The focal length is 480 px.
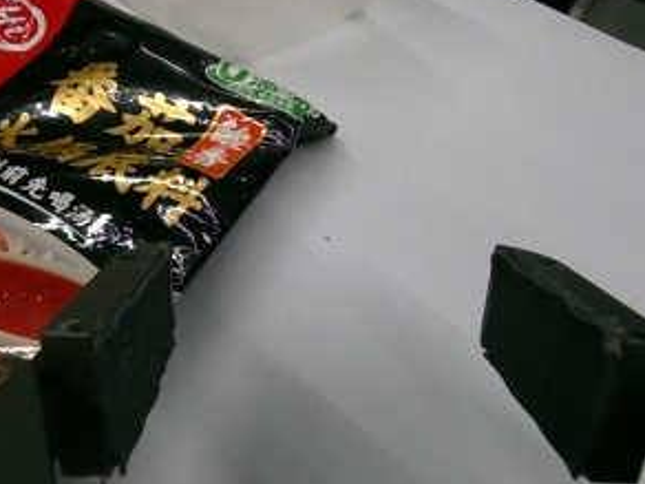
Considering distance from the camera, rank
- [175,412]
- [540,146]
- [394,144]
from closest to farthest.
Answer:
[175,412]
[394,144]
[540,146]

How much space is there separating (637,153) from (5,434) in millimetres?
297

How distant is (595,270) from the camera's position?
0.644 ft

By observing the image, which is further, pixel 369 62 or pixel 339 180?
pixel 369 62

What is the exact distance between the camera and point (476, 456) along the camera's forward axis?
13.7cm

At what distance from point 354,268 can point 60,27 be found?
138 millimetres

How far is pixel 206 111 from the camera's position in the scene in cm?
16.1

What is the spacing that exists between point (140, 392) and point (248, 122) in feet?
0.359

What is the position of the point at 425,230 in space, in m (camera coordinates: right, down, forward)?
(0.039, -0.004, 0.189)

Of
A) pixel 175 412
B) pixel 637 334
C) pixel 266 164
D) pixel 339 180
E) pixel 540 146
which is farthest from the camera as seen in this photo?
pixel 540 146

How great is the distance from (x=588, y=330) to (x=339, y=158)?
142mm

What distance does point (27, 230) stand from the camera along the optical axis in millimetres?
114

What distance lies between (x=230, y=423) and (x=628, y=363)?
0.093 metres

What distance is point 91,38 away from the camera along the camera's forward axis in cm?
16.6

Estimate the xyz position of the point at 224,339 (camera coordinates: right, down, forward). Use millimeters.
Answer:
(-29, 29, 141)

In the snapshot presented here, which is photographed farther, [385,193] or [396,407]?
[385,193]

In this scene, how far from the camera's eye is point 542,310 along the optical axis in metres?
0.085

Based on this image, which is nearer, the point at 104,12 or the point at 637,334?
the point at 637,334

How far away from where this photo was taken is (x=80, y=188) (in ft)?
0.414

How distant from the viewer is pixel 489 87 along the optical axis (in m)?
0.271

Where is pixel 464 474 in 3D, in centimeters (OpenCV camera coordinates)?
(3.8, 6.2, 13.3)

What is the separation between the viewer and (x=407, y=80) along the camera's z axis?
0.844 feet

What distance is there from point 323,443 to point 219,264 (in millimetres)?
64
